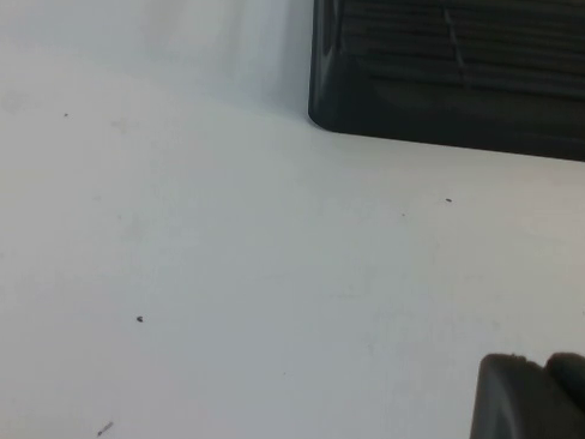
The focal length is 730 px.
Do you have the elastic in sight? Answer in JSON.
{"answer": false}

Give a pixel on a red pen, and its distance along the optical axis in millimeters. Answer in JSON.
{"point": null, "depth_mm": null}

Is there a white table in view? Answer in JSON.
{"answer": true}

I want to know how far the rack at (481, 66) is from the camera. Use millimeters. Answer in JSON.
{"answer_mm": 404}

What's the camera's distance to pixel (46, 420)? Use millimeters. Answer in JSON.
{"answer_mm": 253}

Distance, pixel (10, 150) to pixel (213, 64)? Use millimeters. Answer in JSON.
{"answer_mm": 133}

